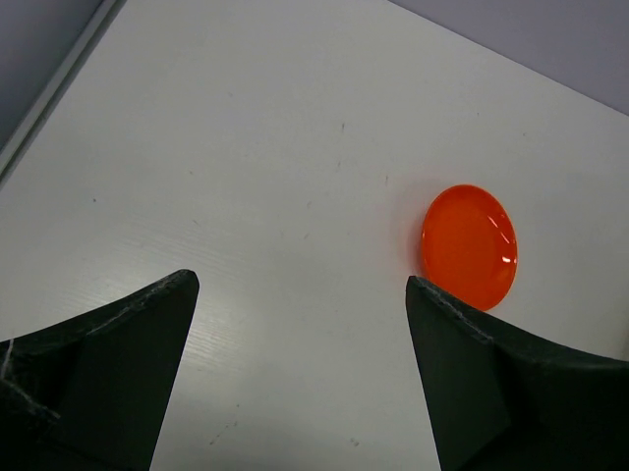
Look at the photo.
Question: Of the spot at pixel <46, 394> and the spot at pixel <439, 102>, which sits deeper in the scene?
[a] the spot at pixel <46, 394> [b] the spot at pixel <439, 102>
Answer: [b]

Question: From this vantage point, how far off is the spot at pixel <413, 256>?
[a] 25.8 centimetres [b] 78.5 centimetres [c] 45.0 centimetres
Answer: [c]

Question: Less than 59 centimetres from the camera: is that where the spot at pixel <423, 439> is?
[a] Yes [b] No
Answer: [a]

